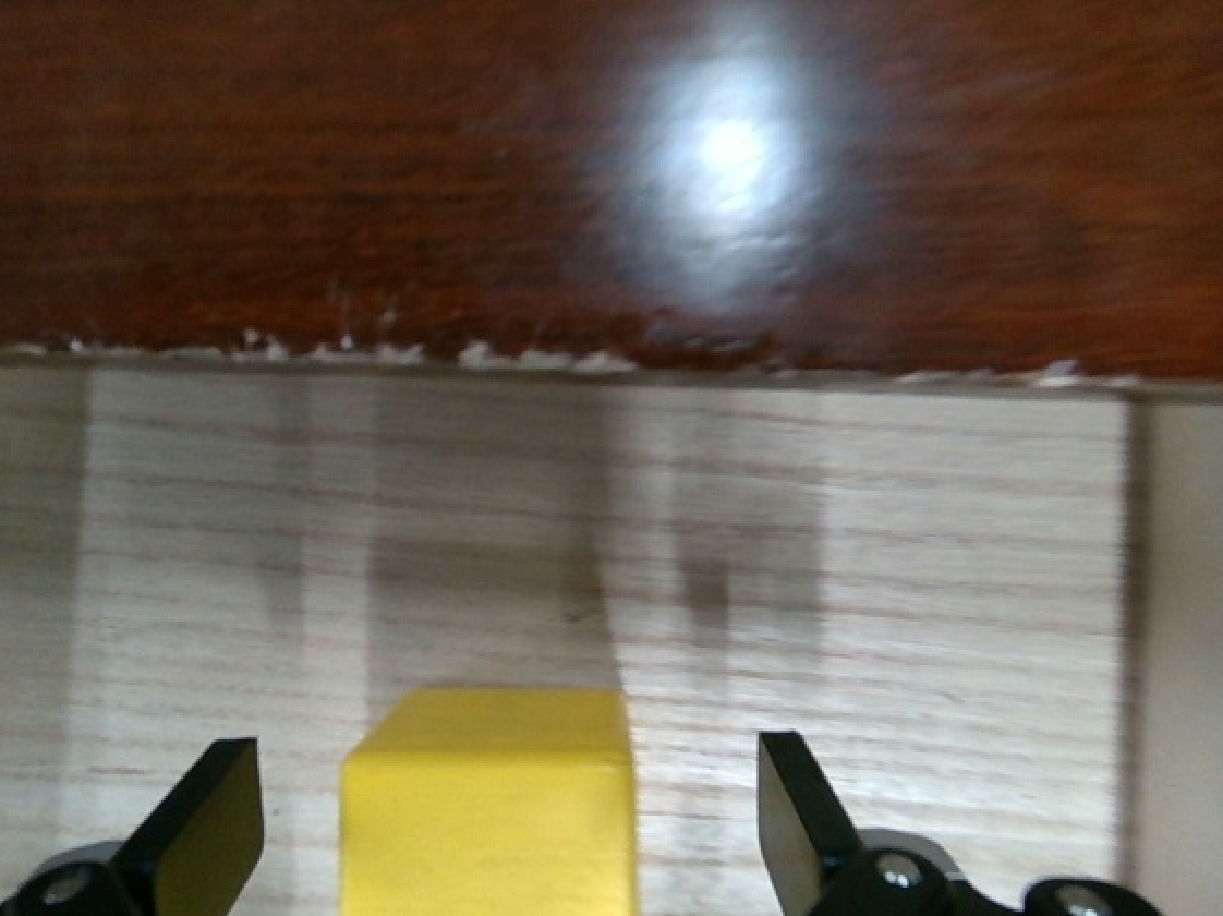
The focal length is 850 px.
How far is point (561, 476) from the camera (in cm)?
18.8
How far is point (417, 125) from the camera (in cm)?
10.6
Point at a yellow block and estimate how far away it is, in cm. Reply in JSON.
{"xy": [489, 821], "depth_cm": 13.6}
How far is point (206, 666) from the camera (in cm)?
18.9
